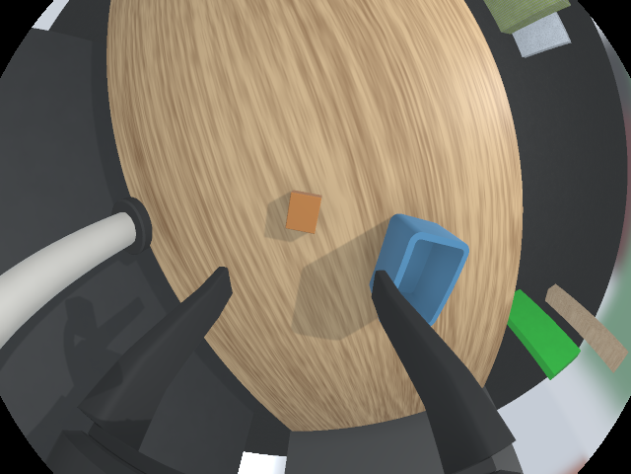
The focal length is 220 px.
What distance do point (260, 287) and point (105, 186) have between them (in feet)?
1.38

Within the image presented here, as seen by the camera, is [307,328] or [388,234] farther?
[307,328]

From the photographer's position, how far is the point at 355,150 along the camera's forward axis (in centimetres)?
22.0

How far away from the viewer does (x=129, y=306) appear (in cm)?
32.0

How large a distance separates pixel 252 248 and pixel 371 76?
24.5 centimetres

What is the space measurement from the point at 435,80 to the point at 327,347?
39.8 cm

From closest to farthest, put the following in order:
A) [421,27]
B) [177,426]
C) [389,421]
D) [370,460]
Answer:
[421,27] < [177,426] < [370,460] < [389,421]

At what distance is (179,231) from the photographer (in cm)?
26.3

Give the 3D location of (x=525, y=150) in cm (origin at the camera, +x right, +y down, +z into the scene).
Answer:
(138.9, -56.9, 89.0)

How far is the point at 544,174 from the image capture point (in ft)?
3.00

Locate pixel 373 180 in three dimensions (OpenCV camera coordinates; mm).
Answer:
(63, -62, 229)

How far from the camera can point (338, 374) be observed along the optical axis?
344mm

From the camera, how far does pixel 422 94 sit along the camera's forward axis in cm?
19.0

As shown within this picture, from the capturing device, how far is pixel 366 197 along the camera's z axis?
0.776ft

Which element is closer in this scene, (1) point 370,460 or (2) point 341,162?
(2) point 341,162

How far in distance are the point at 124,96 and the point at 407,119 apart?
403 mm

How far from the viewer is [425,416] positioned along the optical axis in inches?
15.74
